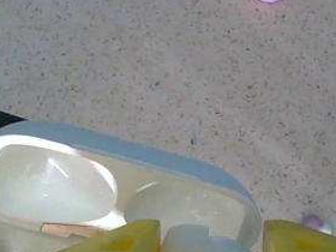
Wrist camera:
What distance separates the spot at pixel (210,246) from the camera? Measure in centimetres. about 8.6 cm
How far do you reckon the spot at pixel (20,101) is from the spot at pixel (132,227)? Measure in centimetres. about 37.6 cm
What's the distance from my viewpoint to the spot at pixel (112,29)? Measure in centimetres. about 45.6 cm
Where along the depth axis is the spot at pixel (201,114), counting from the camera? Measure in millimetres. about 424 mm
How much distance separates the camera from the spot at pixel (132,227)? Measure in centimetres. about 8.8 cm
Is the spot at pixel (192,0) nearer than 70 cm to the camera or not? yes
